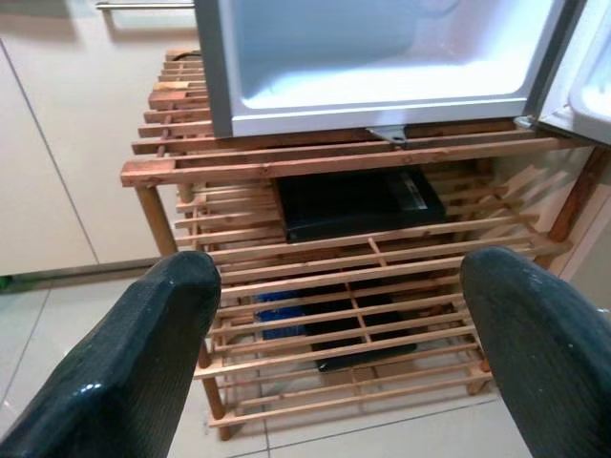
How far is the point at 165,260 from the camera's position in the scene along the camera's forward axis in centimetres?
8.6

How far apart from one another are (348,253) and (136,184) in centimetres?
32.2

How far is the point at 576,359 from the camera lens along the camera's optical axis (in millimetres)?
61

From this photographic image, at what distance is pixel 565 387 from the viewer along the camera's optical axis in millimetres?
63

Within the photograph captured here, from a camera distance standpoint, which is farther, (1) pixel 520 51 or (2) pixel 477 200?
(2) pixel 477 200

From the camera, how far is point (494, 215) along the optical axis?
2.195ft

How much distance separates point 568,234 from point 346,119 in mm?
388

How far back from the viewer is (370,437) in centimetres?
79.7

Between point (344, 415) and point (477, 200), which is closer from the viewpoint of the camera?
point (477, 200)

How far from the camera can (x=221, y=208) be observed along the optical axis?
26.04 inches

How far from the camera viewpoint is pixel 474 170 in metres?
0.745

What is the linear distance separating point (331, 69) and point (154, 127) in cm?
24.8

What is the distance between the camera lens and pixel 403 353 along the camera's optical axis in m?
0.871

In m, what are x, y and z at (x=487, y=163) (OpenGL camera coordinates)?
(0.338, 0.129, -0.731)

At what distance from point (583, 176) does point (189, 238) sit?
561mm

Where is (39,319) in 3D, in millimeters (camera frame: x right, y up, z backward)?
(-702, -228, -1005)

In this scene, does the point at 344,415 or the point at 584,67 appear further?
the point at 344,415

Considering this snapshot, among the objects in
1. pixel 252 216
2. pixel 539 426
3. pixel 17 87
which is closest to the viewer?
pixel 539 426

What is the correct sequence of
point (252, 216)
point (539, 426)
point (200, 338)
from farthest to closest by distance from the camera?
point (252, 216) → point (200, 338) → point (539, 426)

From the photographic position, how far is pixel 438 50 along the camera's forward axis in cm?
59.4

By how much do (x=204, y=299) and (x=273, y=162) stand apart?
13.36 inches

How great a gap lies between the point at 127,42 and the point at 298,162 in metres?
0.550

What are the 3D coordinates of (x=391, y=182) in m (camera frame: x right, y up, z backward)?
(0.136, 0.079, -0.633)
